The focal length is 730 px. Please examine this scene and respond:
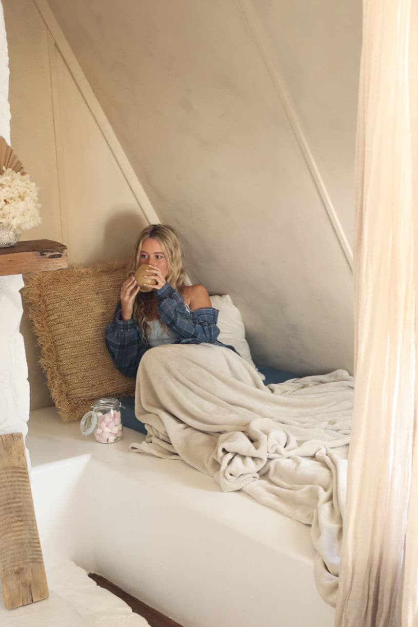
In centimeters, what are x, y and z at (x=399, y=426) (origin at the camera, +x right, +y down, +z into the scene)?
(40, 24, 156)

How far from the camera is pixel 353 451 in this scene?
5.30 feet

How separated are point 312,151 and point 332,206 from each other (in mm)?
239

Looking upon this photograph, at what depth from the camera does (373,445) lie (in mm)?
1587

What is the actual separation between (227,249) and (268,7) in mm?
1274

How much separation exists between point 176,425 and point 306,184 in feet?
3.47

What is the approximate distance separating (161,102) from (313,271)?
3.19ft

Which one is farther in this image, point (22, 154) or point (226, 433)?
point (22, 154)

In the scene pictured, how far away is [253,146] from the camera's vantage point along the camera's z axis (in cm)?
292

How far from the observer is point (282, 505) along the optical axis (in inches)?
91.8

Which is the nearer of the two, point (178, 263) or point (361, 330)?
point (361, 330)

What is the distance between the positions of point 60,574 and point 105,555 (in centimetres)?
24

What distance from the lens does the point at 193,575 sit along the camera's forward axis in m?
2.46

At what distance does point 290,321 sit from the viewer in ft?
11.4

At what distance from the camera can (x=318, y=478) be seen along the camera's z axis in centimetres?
239

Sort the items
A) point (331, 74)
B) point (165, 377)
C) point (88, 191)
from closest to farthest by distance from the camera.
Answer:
point (331, 74), point (165, 377), point (88, 191)

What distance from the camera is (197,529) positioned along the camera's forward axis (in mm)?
2408

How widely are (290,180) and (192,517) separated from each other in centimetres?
134

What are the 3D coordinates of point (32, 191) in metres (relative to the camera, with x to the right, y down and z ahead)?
(-0.53, -0.37, 2.21)

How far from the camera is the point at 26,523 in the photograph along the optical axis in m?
2.37

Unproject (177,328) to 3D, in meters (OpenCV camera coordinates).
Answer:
(-0.14, 0.06, 3.15)

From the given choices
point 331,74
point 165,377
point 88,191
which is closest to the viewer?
point 331,74

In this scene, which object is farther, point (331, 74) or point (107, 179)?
point (107, 179)
